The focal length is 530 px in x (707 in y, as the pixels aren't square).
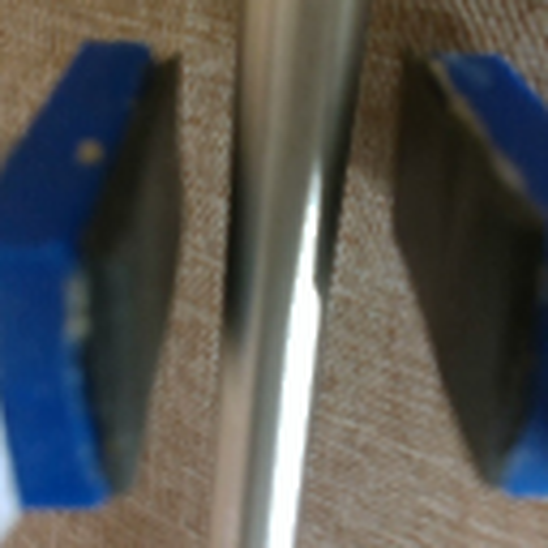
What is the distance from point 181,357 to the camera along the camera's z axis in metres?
0.319

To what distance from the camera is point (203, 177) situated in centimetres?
28.0

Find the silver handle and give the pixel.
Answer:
(288,387)

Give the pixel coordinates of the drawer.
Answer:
(387, 460)

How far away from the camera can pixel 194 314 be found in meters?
0.308
